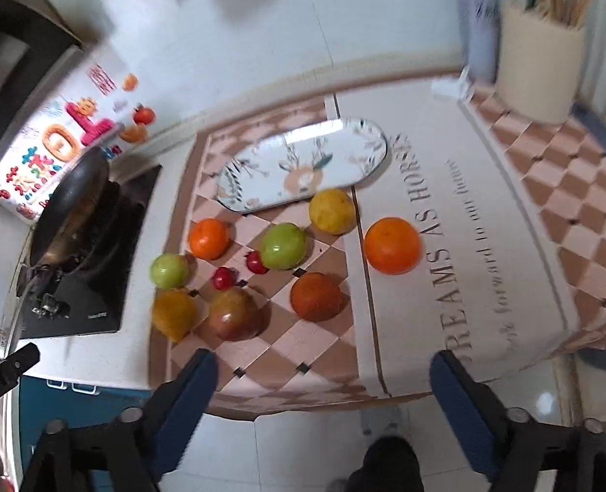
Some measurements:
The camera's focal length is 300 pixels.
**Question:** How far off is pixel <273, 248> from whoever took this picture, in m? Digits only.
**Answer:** 0.37

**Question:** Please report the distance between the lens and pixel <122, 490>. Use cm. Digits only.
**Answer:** 4

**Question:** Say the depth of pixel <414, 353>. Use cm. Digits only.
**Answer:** 29

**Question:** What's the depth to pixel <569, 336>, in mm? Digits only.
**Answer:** 238

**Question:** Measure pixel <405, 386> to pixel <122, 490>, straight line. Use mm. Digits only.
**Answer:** 341

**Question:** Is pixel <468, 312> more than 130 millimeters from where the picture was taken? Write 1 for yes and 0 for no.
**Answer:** 1

